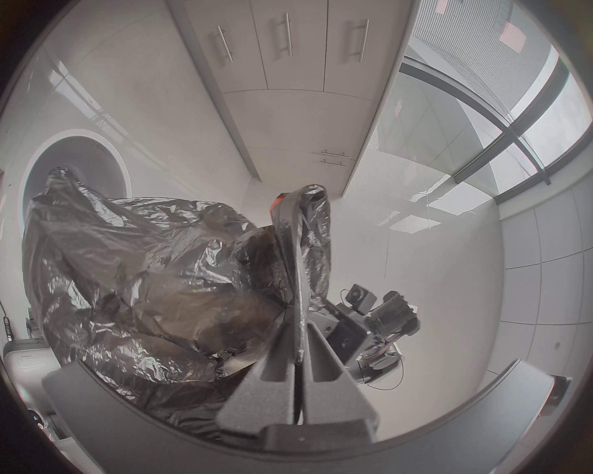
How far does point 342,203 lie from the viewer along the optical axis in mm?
1209

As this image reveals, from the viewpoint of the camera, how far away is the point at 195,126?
22.44 inches

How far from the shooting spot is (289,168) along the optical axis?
1024mm

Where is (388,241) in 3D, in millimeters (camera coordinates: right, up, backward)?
(703, -24, -1122)

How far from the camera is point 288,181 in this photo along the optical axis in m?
1.21

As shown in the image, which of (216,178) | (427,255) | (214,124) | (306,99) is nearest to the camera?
(306,99)

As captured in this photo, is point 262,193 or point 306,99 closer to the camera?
point 306,99

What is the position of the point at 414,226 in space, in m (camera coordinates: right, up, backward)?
(0.976, 0.102, -1.136)

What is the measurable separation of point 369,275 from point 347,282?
17.0cm

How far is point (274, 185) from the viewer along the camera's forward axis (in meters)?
1.27

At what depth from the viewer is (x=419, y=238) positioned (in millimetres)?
1110

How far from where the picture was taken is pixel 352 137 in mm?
664

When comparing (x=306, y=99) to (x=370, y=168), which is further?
(x=370, y=168)

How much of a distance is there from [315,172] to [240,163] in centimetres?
55.5

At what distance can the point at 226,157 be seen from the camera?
0.89 metres

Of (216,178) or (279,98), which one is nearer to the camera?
(279,98)

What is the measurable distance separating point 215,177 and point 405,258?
143.1 cm

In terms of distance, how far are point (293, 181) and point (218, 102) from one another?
736 millimetres

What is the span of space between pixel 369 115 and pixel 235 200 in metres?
1.00

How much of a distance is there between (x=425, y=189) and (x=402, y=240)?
1.999 ft

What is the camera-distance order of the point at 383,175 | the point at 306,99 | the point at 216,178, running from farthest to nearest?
the point at 383,175 → the point at 216,178 → the point at 306,99

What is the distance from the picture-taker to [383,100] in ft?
1.41

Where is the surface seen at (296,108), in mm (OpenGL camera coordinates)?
(-2, 561, -573)
